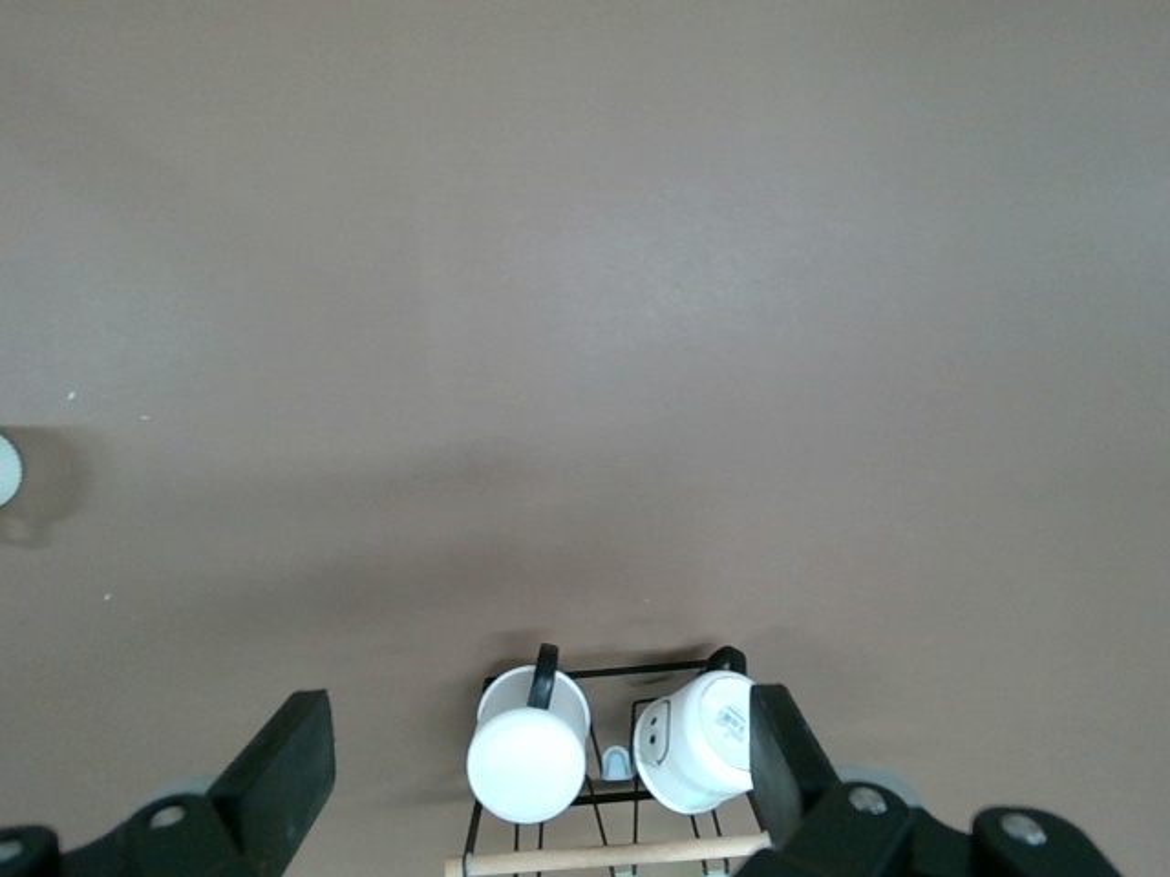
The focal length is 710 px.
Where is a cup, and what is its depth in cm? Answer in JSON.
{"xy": [525, 753], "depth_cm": 51.0}
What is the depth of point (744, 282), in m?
0.622
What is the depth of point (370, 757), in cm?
67.1
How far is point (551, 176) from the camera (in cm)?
60.7
